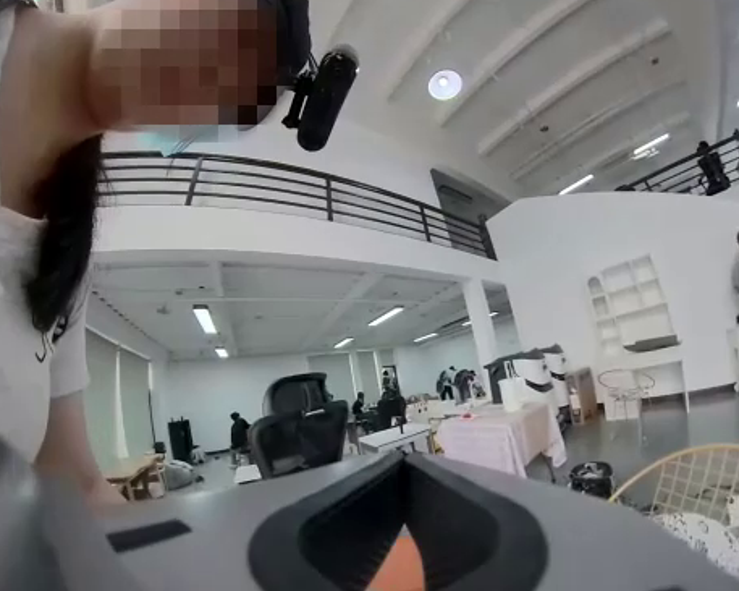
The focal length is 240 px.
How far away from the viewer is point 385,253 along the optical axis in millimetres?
2923

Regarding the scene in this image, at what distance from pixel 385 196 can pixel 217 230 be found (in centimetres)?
231.3

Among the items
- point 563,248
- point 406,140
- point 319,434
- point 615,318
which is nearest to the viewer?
point 319,434

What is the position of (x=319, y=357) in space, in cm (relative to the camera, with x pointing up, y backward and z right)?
(-140.4, -559.7, -119.3)

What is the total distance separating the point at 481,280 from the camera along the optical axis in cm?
359.8

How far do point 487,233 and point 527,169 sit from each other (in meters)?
2.808

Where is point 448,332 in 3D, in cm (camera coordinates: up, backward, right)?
(-91.2, -585.6, 197.9)

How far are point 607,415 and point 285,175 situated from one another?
15.307 feet

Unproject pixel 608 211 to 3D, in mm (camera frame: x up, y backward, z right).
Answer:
(1287, -2310, 3069)

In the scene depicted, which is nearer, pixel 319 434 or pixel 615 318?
pixel 319 434

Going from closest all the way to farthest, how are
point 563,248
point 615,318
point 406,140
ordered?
1. point 615,318
2. point 563,248
3. point 406,140

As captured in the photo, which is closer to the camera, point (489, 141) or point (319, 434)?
point (319, 434)

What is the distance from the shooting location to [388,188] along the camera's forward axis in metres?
3.704

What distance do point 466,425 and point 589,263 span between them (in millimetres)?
2867

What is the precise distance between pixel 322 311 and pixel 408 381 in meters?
2.607

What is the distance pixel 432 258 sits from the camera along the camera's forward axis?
3239 mm

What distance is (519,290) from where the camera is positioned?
3.456m

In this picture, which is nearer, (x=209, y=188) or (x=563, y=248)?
(x=209, y=188)

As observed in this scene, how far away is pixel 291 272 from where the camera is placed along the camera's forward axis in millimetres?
3134

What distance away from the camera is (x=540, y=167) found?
5134mm

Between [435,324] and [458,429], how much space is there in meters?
4.429

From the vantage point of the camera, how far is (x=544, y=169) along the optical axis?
5.150m

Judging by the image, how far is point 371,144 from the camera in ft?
12.567
